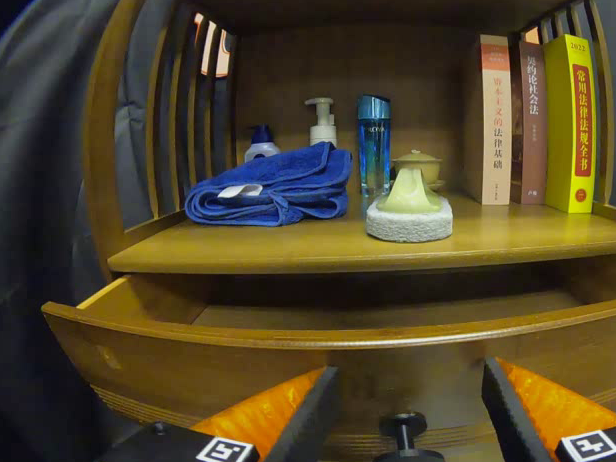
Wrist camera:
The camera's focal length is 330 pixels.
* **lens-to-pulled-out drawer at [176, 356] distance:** 0.160 meters
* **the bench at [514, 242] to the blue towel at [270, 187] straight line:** 0.260 meters
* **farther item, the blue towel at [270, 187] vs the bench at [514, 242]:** The blue towel
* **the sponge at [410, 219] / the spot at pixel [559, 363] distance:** 0.165 meters
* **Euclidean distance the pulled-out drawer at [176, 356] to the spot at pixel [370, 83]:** 0.555 meters
